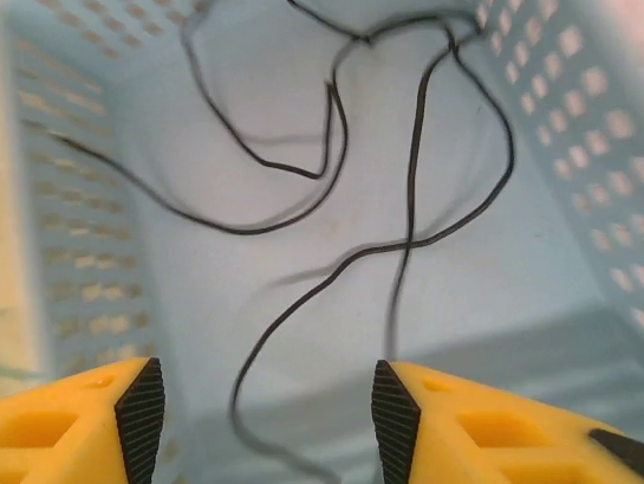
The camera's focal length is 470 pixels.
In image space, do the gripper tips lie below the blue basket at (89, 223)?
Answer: yes
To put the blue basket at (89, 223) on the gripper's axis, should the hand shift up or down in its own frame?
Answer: down
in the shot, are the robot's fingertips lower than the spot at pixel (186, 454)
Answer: no
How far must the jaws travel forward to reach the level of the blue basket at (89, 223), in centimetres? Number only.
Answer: 12.0
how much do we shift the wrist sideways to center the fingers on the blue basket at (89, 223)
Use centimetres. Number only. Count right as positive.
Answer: -8.3
